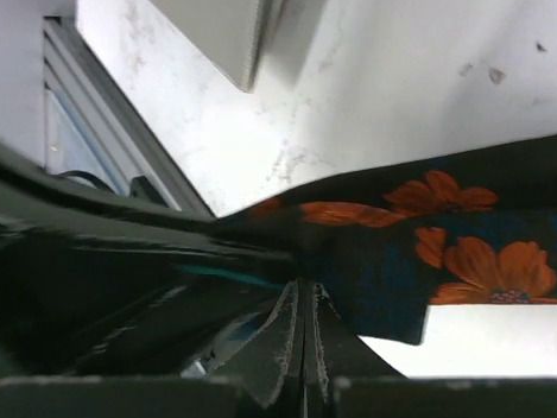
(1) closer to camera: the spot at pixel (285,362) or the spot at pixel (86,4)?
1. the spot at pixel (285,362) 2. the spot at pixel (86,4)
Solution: 1
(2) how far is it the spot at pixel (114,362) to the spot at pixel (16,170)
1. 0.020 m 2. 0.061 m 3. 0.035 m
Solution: 2
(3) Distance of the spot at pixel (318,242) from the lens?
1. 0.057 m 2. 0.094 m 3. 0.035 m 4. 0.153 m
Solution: 4
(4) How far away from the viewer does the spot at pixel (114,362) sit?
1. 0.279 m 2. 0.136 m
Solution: 2
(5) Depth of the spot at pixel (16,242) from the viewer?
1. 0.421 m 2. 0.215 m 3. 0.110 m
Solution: 3
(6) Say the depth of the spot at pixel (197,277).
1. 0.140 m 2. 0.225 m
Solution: 1
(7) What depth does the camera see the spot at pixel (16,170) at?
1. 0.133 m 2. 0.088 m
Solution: 1
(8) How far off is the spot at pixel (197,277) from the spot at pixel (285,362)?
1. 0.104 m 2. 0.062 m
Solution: 2
